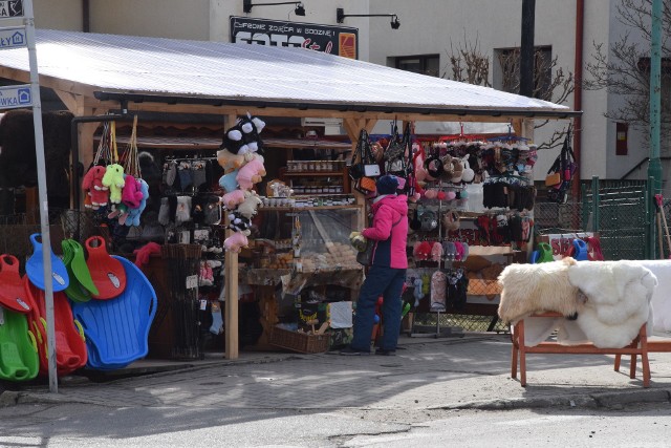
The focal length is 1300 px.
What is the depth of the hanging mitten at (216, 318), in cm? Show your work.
Edge pixels: (218, 301), (215, 335)
Physical size ≈ 35.3 cm
Size in the image = √((218 - 215)² + (335 - 301)²) = 34 px
Distance = focal length · physical size / size in the image = 1300 · 35.3 / 34 = 1349.7 cm
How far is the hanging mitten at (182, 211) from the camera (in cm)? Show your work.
Edge pixels: (184, 195), (182, 223)
Physical size ≈ 28.2 cm
Size in the image = √((184 - 182)² + (223 - 195)²) = 28 px
Distance = focal length · physical size / size in the image = 1300 · 28.2 / 28 = 1309.3 cm
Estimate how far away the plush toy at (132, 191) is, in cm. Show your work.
Edge pixels: (135, 177), (129, 208)
Physical size ≈ 29.6 cm
Size in the image = √((135 - 129)² + (208 - 177)²) = 32 px
Distance = focal length · physical size / size in the image = 1300 · 29.6 / 32 = 1202.5 cm
